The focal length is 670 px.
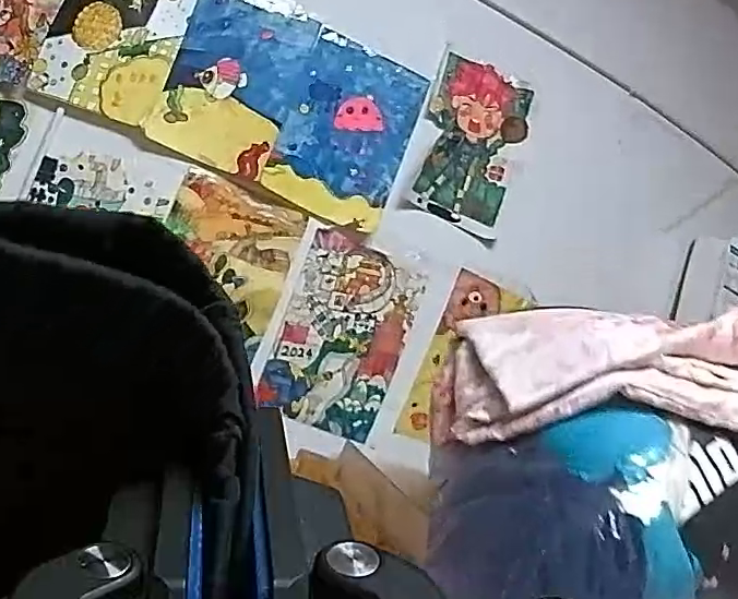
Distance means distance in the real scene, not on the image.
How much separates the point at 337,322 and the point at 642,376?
771mm

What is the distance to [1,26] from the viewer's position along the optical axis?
42.75 inches

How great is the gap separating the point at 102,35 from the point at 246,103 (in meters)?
0.312

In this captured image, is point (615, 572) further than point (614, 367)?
No

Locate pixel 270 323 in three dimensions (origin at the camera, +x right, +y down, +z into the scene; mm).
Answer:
(-189, 46, 1289)

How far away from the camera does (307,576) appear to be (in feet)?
0.261

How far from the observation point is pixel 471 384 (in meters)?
0.749

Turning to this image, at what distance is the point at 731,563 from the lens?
0.561 metres

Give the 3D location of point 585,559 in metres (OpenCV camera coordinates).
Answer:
(0.201, 0.227, 0.548)

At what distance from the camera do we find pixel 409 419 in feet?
4.587

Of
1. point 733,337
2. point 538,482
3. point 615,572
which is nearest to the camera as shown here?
point 615,572

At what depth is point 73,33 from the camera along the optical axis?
44.49 inches

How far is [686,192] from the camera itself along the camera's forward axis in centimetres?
158.7

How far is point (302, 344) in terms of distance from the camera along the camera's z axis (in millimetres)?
1312

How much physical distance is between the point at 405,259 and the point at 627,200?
59.4 centimetres

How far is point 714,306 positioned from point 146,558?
1.642 metres

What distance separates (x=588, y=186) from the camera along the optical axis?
4.884 feet

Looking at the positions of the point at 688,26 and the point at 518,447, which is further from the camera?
the point at 688,26

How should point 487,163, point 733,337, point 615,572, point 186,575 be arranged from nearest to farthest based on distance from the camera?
1. point 186,575
2. point 615,572
3. point 733,337
4. point 487,163

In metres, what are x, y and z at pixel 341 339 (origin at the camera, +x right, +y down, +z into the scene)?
(-0.054, 0.079, 1.335)

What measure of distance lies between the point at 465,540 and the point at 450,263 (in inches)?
32.42

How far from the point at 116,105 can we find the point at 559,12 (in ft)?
3.342

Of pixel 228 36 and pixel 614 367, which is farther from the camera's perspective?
pixel 228 36
